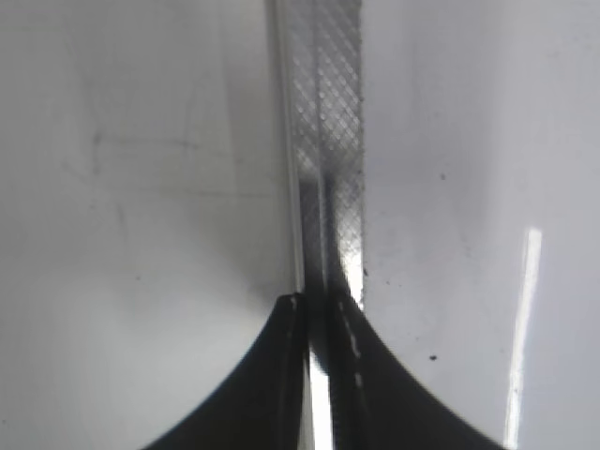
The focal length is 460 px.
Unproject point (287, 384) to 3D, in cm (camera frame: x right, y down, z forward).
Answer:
(-0.2, 3.0, 7.8)

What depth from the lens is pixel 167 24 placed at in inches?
4.20

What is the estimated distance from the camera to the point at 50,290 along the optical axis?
0.411ft

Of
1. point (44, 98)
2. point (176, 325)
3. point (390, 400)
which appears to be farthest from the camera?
point (176, 325)

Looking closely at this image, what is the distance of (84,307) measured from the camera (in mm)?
129

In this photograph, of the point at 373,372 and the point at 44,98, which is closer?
the point at 373,372

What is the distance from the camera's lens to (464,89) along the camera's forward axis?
118 millimetres

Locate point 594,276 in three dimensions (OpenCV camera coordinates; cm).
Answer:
(9.6, 2.2, 15.1)

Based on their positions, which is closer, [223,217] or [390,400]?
[390,400]

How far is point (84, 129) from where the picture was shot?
0.373 feet

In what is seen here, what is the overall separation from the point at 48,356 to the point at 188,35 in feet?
0.317

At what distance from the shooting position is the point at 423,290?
131 mm

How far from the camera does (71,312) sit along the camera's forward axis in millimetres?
128

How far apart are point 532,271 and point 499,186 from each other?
0.104 feet

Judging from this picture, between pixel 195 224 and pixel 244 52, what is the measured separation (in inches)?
1.82

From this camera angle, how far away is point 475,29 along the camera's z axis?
0.117 m

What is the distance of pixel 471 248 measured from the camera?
130 millimetres

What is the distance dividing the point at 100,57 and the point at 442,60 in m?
0.083

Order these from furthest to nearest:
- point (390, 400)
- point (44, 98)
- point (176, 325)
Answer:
point (176, 325) > point (44, 98) > point (390, 400)

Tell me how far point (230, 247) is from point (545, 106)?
93 millimetres

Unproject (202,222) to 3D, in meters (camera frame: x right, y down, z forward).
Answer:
(-0.026, 0.003, 0.124)

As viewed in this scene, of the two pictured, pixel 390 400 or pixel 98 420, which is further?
pixel 98 420
